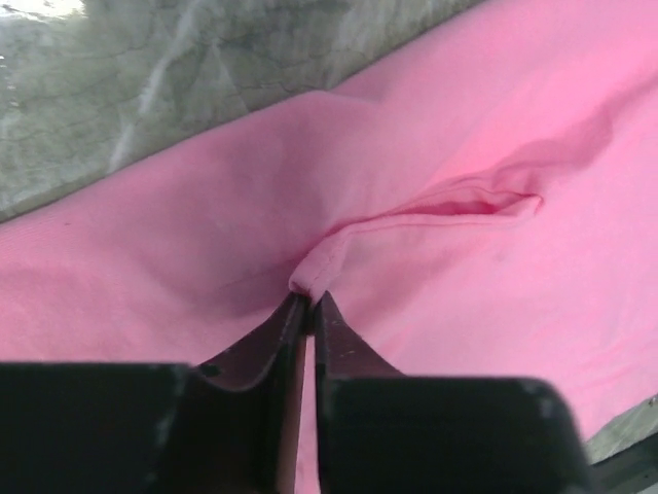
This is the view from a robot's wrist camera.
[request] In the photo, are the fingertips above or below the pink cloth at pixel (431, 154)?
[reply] Below
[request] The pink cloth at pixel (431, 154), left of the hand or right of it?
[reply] Right
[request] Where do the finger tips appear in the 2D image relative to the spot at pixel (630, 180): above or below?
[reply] Below
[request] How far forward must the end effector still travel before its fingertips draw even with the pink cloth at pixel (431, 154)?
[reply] 3.6 centimetres
